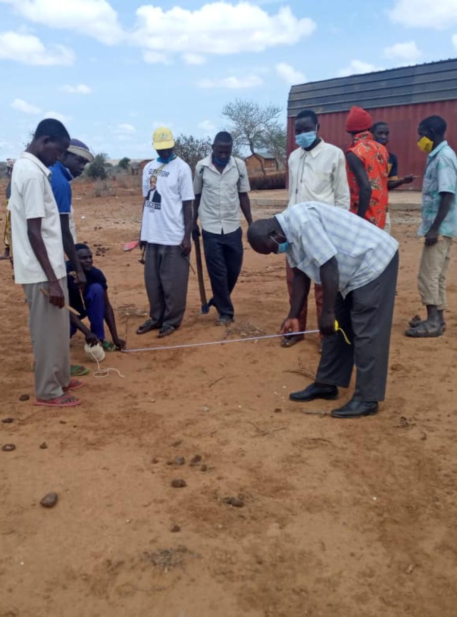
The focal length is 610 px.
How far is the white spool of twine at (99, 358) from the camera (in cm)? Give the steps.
Endpoints: (84, 344), (123, 377)
Actual size ≈ 42.9 cm
Apparent size = √((123 - 84)² + (377 - 344)²) = 51 px
Depth = focal length × actual size / apparent size = 610 × 42.9 / 51 = 513.1 cm
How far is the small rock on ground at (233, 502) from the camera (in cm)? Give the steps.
Endpoints: (223, 500), (244, 504)
Actual size ≈ 10.6 cm
Apparent size = √((244 - 223)² + (504 - 500)²) = 21 px
Depth = focal length × actual size / apparent size = 610 × 10.6 / 21 = 307.9 cm
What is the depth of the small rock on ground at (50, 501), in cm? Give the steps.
Endpoints: (40, 500), (58, 500)
Actual size ≈ 9.1 cm
Apparent size = 58 - 40 = 18 px
Depth = focal length × actual size / apparent size = 610 × 9.1 / 18 = 308.4 cm
